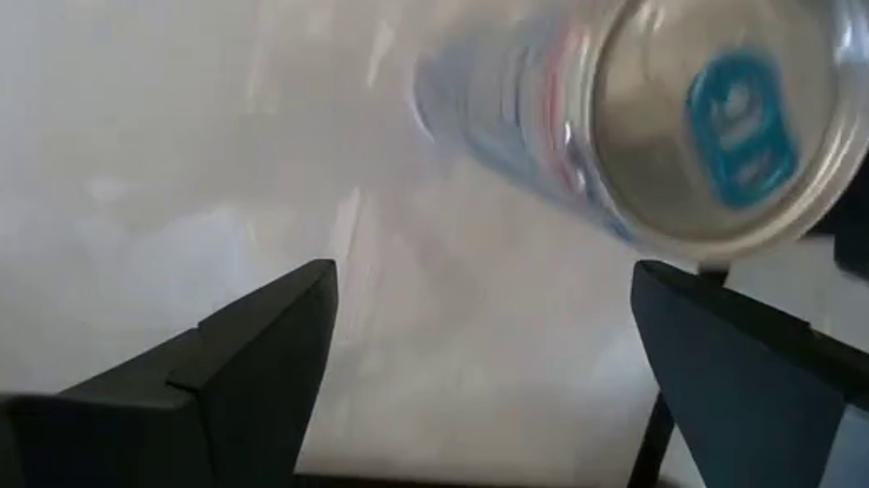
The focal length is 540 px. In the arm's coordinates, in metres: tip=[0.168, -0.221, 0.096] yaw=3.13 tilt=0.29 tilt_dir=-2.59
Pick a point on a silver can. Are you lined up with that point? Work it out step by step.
Silver can: at (691, 97)
Spot straight below the gripper: (404, 191)
Offset right in the picture ≈ 0.017 m
Offset up in the picture ≈ 0.038 m
Picture right, in the arm's axes = (cos(yaw), sin(yaw)) = (cos(3.13), sin(3.13)) = (-1.000, 0.012)
Picture up, in the arm's axes = (-sin(yaw), cos(yaw)) = (-0.012, -1.000)
Move = offset right × picture right + offset up × picture up = 0.017 × (-1.000, 0.012) + 0.038 × (-0.012, -1.000) = (-0.017, -0.038) m
Target = tip + move = (0.168, -0.221) + (-0.017, -0.038) = (0.151, -0.259) m
Distance to move = √((-0.017)² + (-0.038)²) = 0.042 m
Lined up (within 0.02 m)? 0.042 ≥ 0.02, so no
